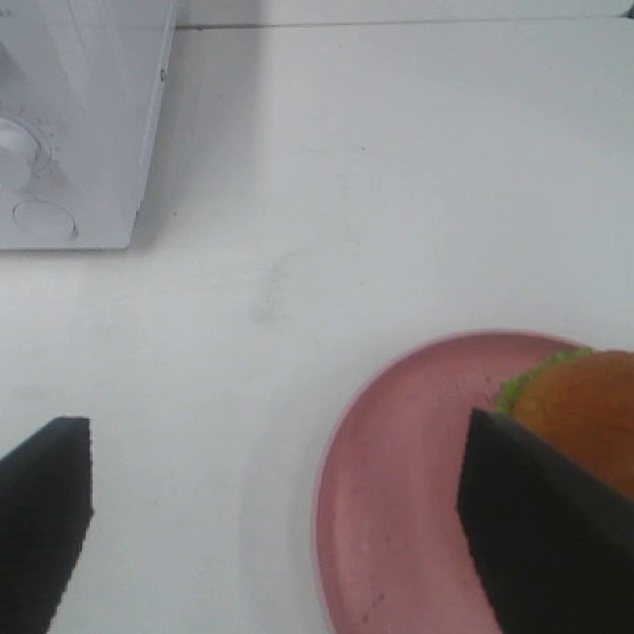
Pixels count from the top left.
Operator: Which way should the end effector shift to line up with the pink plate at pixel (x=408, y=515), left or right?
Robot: right
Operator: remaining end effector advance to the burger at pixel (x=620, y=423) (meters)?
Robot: 0.12
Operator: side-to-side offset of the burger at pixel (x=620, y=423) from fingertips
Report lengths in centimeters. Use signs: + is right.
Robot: 14
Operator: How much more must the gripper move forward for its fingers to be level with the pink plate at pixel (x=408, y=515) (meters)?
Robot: 0.17
